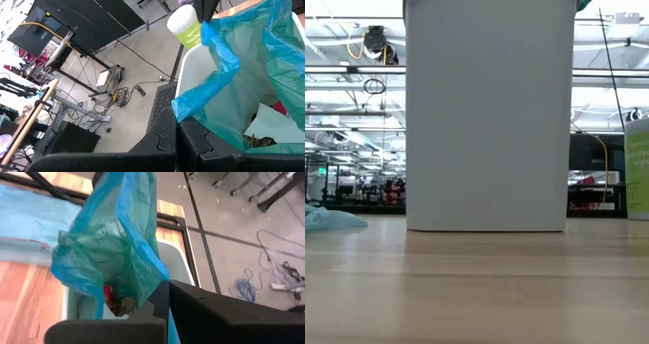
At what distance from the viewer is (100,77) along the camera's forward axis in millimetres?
3395

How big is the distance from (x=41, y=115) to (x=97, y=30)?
7.116 ft

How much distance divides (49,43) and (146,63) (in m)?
1.379

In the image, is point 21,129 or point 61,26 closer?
point 21,129

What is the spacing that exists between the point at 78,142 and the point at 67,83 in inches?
78.15

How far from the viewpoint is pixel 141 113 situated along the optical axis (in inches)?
87.92

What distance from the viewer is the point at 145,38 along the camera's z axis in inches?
135.15

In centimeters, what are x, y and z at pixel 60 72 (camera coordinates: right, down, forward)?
(-133.4, -19.7, 275.4)

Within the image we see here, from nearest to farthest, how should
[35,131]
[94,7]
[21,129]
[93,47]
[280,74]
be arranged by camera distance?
[280,74] < [21,129] < [35,131] < [94,7] < [93,47]

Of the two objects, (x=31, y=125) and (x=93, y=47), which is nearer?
(x=31, y=125)

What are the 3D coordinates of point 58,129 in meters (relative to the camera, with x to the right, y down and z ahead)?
(-1.174, 0.541, 2.368)

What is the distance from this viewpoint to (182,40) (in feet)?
2.121

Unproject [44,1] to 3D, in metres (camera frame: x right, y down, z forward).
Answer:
(-2.023, -1.603, 3.530)

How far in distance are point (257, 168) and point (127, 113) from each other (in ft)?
8.084

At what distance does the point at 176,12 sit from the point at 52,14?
2.398 metres

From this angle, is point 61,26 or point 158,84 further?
point 61,26

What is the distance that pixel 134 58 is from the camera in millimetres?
3279

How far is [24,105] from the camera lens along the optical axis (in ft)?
7.330

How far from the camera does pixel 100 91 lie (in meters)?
3.077

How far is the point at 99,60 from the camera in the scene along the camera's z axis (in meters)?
3.269

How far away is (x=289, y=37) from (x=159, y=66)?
233.4 centimetres

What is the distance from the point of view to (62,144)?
7.375 ft

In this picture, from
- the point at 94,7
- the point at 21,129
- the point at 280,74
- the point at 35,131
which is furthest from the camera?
the point at 94,7
